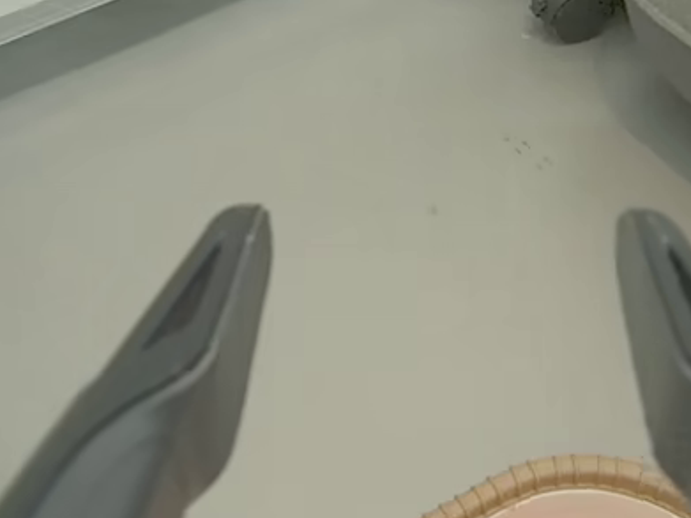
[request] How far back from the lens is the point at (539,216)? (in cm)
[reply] Approximately 55.0 centimeters.
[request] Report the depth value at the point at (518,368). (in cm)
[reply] Approximately 48.8 centimeters.
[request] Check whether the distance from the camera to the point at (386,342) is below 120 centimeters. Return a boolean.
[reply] True
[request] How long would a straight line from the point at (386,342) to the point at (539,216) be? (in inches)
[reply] Approximately 5.3 inches.
